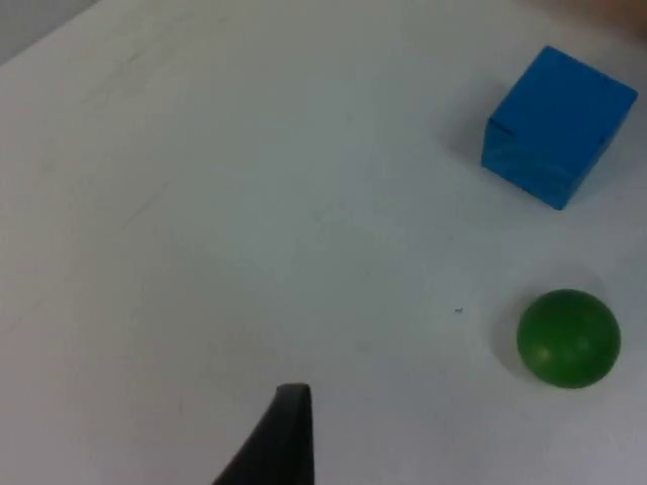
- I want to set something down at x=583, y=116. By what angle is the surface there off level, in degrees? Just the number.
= 3
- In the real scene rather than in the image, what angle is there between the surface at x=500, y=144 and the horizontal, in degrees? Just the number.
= 88
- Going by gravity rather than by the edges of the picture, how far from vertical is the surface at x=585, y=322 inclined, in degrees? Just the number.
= 82
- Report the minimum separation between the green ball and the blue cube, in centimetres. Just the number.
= 4.6
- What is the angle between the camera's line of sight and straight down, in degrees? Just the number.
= 23
